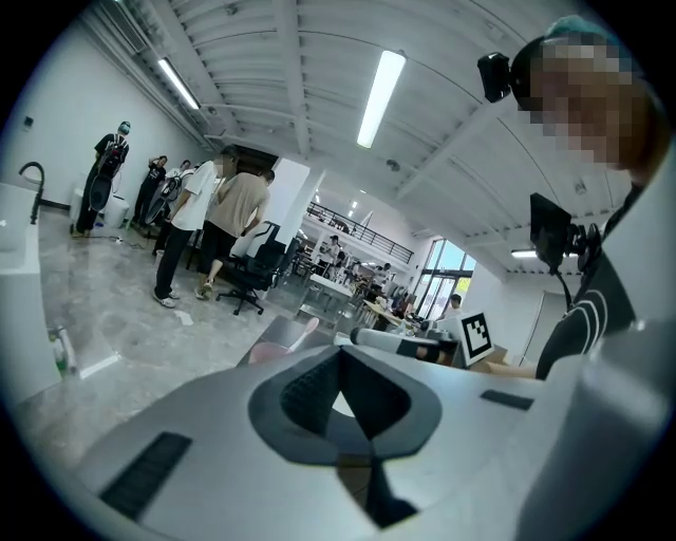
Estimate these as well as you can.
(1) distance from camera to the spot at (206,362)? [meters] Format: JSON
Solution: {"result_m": 0.89}
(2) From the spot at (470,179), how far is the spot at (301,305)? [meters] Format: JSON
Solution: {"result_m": 3.18}
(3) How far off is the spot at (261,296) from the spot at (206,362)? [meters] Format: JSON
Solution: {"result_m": 1.61}
